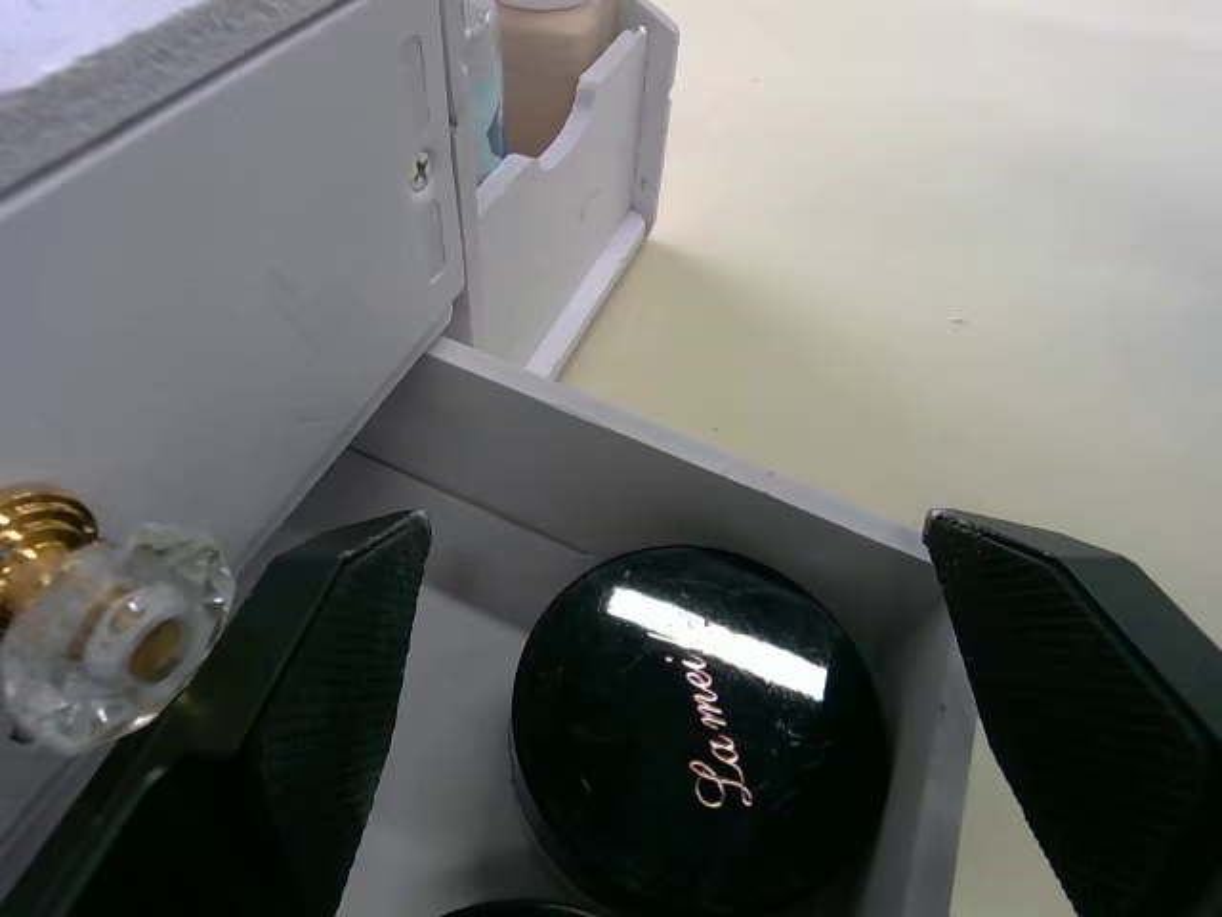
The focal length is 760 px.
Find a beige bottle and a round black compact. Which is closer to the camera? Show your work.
Beige bottle: pixel (554, 39), depth ≈ 17.4 cm
Round black compact: pixel (701, 768), depth ≈ 8.4 cm
Compare the depths: 8.4 < 17.4
Answer: round black compact
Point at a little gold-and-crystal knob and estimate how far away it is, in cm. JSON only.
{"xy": [107, 621], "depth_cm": 5.9}
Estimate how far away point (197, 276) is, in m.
0.07
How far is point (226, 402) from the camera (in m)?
0.08
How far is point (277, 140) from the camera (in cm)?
7.9
